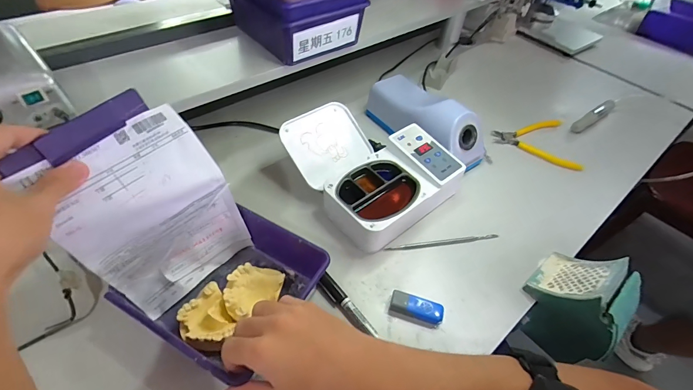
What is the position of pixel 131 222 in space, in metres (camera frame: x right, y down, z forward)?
(-0.205, 0.026, 0.333)

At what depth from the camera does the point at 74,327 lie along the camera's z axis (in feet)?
1.256

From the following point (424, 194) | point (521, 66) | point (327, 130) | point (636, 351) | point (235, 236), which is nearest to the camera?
point (235, 236)

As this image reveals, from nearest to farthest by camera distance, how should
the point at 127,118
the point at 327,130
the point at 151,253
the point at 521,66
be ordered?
1. the point at 127,118
2. the point at 151,253
3. the point at 327,130
4. the point at 521,66

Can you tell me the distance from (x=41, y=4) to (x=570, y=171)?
128.3cm

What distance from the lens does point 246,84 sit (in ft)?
1.666

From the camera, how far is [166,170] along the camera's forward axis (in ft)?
1.118

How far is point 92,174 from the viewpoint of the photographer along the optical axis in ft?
1.007

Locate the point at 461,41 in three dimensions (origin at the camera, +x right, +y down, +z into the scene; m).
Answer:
(0.331, -0.441, 1.000)

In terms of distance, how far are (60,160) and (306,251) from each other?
23.7 cm

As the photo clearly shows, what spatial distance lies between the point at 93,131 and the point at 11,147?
0.187 ft

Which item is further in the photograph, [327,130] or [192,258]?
[327,130]

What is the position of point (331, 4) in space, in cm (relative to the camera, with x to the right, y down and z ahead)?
(-2.0, -25.9, 47.3)

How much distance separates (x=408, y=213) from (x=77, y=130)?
362 mm

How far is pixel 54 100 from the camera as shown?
0.366 meters

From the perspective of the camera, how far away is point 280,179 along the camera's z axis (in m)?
0.547

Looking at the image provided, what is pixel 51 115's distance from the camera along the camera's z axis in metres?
0.366

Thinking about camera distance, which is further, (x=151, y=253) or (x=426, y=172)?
(x=426, y=172)

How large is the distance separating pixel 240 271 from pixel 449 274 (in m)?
0.259

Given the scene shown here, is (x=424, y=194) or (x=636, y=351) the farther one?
(x=636, y=351)

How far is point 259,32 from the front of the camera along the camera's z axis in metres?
0.511

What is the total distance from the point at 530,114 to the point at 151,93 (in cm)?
107.3

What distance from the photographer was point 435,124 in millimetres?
552
